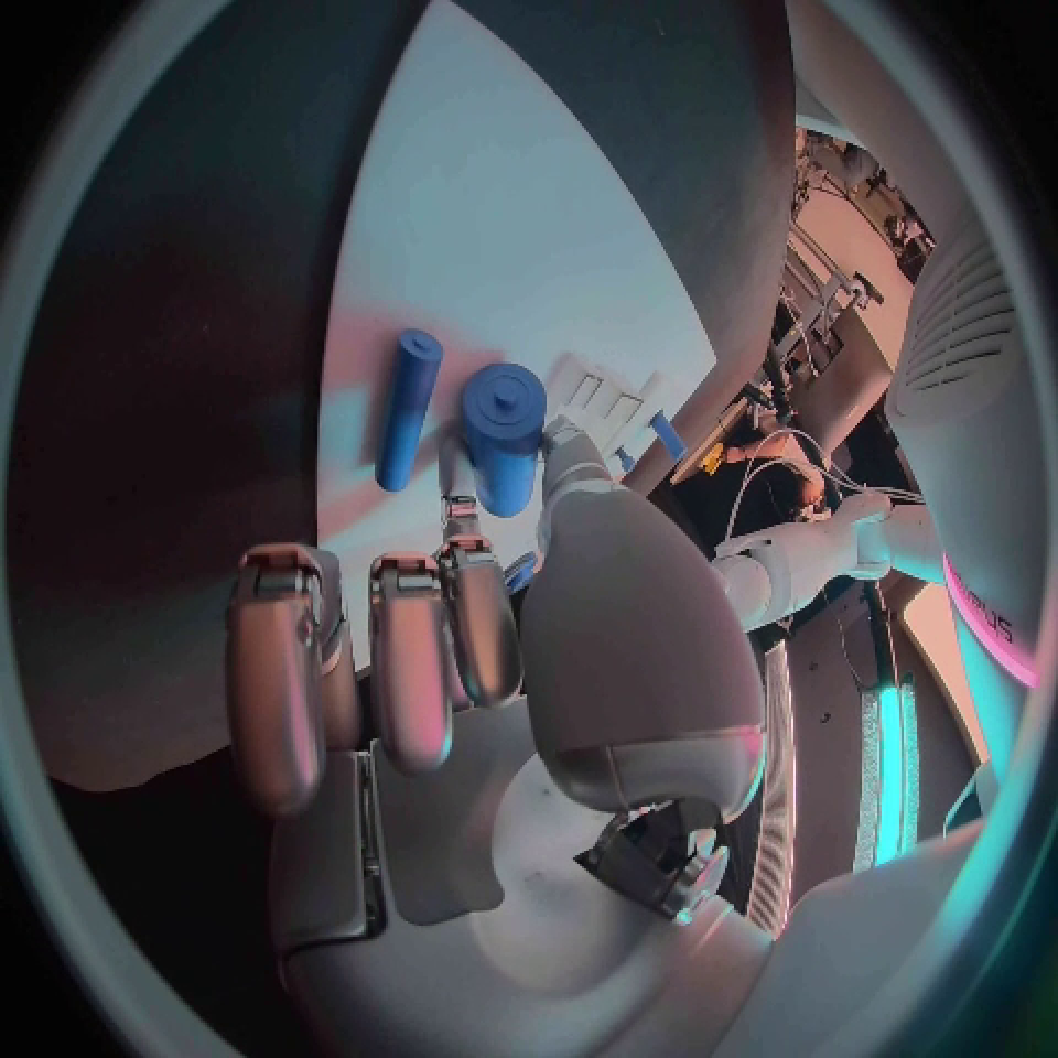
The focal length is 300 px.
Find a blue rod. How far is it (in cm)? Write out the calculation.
Position in the image: (406, 406)
Edges: (390, 492), (423, 334)
Size in pixels = √((423 − 390)² + (492 − 334)²) = 161 px
Real size ≈ 4.9 cm
Depth = focal length × real size / size in pixels = 300 × 4.9 / 161 = 9.1 cm
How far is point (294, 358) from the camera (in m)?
0.065
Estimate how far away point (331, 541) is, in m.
0.125
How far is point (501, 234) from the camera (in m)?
0.075
